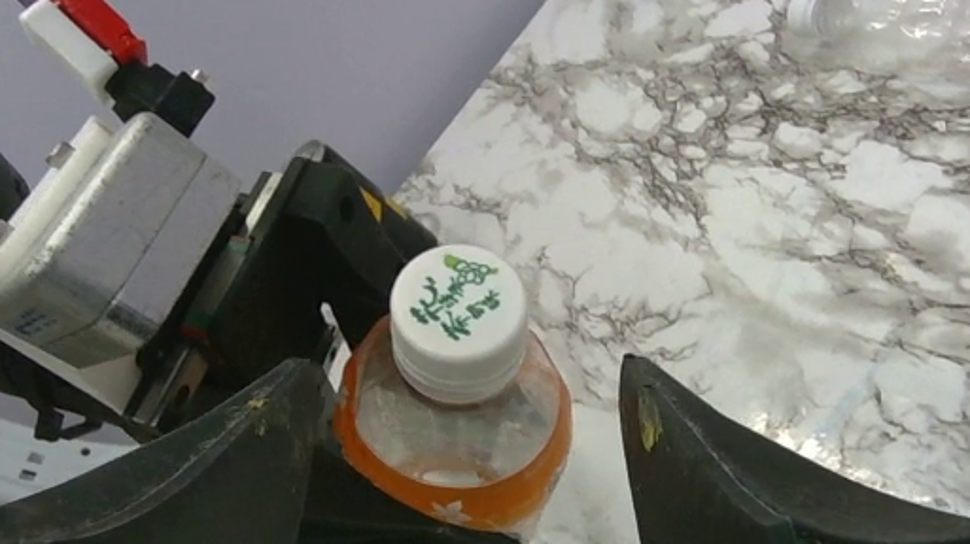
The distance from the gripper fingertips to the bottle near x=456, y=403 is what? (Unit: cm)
The bottle near x=456, y=403 is 1.9 cm away.
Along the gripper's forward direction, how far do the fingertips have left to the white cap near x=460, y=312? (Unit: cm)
The white cap near x=460, y=312: 1.4 cm.
